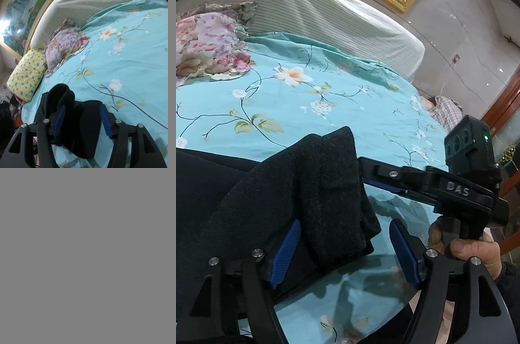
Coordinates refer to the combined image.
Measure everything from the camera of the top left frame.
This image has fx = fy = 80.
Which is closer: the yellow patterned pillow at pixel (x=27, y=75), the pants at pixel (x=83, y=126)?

The pants.

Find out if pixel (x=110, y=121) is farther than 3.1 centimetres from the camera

Yes.

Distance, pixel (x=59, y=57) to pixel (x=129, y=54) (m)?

~0.457 metres.

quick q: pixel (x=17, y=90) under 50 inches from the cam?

Yes.

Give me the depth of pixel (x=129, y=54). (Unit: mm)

~162 millimetres.

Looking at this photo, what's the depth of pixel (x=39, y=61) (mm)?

~651 millimetres.

